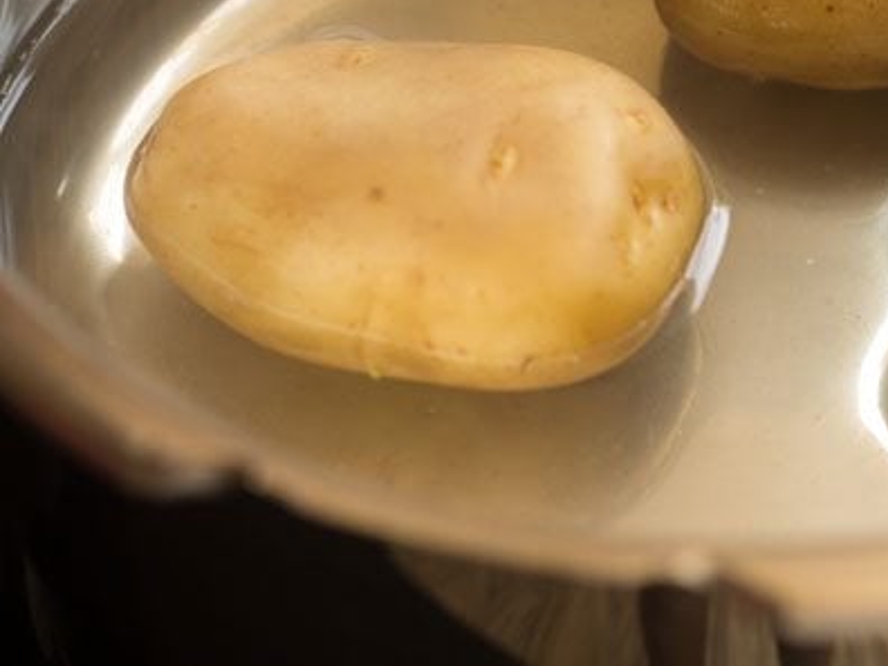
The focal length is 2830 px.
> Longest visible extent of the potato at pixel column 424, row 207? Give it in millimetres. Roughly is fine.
93
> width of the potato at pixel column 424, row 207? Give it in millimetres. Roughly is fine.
54
